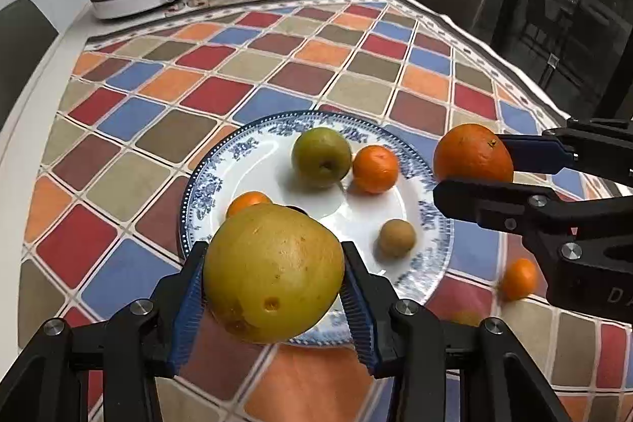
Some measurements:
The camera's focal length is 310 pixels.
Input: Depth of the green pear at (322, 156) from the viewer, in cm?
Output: 23.0 cm
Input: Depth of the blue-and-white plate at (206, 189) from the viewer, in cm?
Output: 24.8 cm
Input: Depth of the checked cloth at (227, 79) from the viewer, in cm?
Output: 37.5 cm
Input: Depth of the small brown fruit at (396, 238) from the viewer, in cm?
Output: 20.0 cm
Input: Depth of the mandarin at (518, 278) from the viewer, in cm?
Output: 16.7 cm
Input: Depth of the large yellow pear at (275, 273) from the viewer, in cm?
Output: 8.3 cm
